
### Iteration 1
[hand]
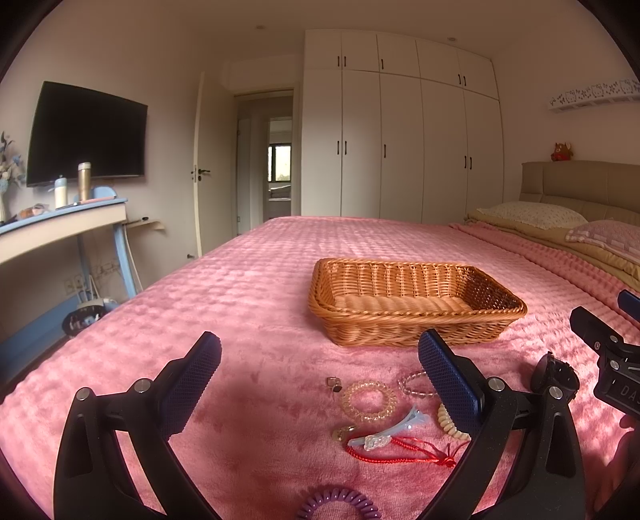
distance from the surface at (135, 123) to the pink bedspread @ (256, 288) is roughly one hundred sixty-six centimetres
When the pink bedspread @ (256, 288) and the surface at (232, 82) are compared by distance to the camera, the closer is the pink bedspread @ (256, 288).
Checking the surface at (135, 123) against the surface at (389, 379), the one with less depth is the surface at (389, 379).

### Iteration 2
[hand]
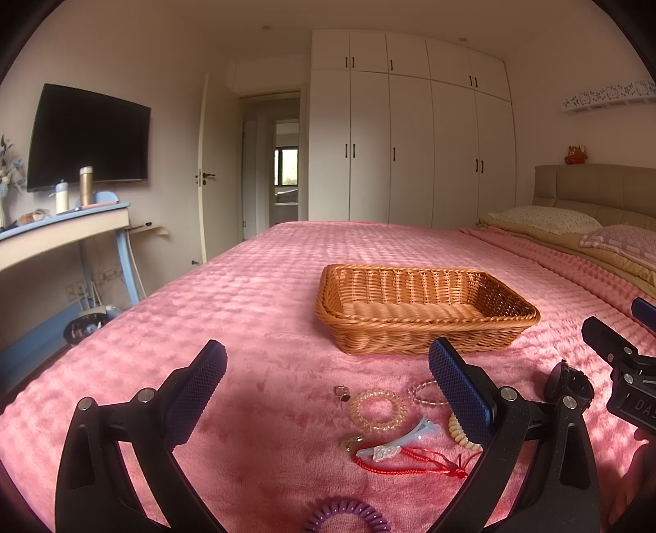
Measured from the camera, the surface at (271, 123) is three hundred fifty centimetres away.

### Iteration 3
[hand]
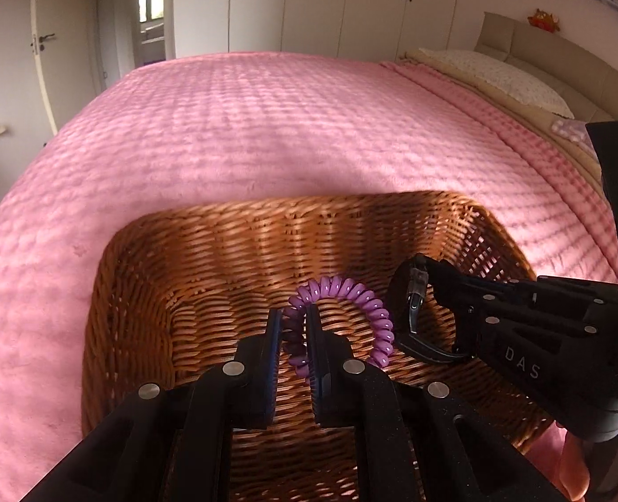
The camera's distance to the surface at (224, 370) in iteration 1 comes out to twenty-two centimetres.
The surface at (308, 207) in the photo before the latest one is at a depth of two hundred nineteen centimetres.

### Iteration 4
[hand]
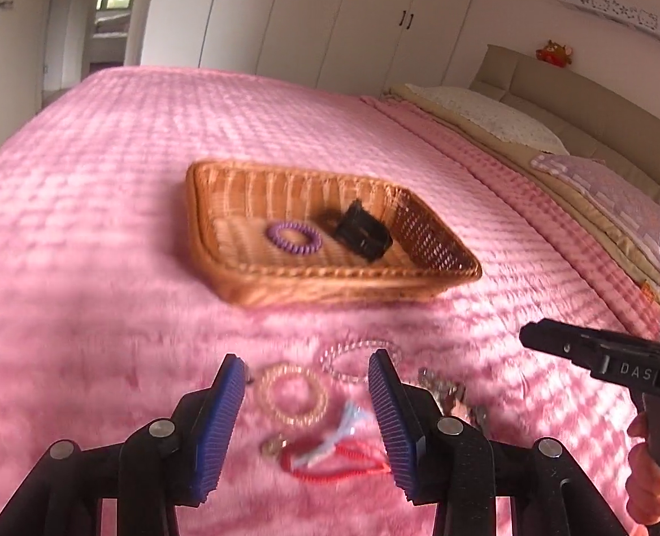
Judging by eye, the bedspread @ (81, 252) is twenty-six centimetres from the camera.

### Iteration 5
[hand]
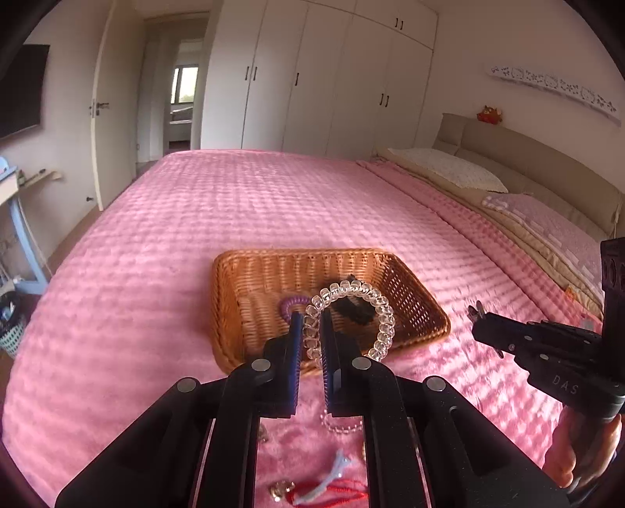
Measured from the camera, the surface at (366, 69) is one hundred sixty-four centimetres away.
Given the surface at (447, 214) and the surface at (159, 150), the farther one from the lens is the surface at (159, 150).
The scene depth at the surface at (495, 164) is one hundred eighteen centimetres.

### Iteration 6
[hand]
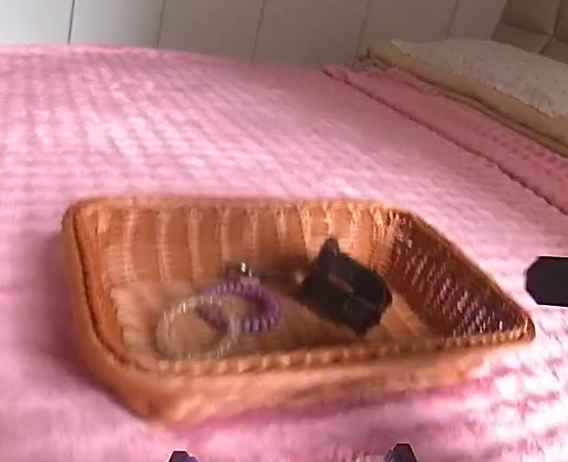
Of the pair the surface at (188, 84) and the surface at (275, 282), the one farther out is the surface at (188, 84).
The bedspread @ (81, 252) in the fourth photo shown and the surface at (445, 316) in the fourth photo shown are thirty-seven centimetres apart.
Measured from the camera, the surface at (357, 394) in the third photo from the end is twenty-five centimetres away.
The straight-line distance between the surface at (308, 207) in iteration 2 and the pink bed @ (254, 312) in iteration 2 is one hundred ninety-two centimetres.
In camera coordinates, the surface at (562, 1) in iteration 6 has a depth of one hundred sixty-eight centimetres.
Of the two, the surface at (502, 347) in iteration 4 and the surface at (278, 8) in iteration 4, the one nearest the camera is the surface at (502, 347) in iteration 4.
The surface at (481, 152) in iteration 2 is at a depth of one hundred eighty-eight centimetres.
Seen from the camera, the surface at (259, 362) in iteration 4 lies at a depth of twenty-four centimetres.
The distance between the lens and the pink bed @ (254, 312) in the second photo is thirty-seven centimetres.
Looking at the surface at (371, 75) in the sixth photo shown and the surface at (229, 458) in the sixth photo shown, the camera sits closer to the surface at (229, 458) in the sixth photo shown.
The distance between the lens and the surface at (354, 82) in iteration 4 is two hundred eleven centimetres.
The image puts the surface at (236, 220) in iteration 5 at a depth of fifty-two centimetres.
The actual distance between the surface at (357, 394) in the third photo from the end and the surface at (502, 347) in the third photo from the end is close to twenty centimetres.
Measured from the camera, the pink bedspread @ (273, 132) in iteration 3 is thirty-six centimetres away.
